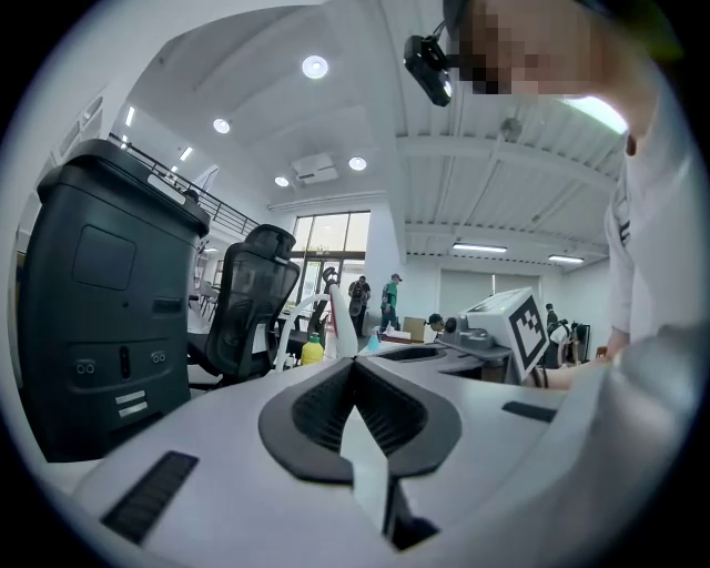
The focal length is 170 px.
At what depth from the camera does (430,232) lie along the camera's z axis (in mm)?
3156

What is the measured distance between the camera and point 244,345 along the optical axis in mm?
704

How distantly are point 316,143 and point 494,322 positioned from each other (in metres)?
5.158

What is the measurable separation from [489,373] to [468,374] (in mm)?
23

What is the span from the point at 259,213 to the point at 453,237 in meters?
6.390

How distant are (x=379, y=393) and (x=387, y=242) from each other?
17.257ft

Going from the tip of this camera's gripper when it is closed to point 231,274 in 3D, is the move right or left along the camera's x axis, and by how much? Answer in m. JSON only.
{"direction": "left", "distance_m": 0.534}

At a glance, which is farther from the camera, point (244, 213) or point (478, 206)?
point (244, 213)

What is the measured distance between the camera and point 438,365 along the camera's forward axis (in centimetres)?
10.9

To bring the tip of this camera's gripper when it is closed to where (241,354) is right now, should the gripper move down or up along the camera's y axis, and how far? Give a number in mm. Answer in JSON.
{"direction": "down", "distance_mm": 307}

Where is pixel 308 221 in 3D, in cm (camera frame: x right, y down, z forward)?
(-175.4, -233.9, 628.8)

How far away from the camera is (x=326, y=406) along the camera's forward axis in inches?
3.11

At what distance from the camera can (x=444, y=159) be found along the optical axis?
1600mm

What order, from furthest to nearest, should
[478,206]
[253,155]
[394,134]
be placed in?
[253,155], [478,206], [394,134]

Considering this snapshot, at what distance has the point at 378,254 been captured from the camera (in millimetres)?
5108

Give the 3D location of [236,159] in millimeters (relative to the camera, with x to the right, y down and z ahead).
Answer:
(-3597, -3753, 3869)

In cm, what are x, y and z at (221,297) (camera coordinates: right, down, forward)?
(-58.7, 7.7, 63.0)

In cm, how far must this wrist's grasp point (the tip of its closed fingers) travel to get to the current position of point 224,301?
78.5

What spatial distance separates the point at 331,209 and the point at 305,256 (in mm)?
2002

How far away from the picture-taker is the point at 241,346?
70.6 cm

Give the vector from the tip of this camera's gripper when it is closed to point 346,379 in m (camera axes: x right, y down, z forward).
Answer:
(-0.012, 0.009, -0.014)

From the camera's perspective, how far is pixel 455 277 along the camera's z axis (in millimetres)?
4563

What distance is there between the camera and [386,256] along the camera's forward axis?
5.054 m

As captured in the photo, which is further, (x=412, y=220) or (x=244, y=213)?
(x=244, y=213)

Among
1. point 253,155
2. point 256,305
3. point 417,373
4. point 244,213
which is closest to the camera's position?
point 417,373

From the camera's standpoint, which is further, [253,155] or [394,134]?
[253,155]

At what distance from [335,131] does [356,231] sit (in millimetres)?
3104
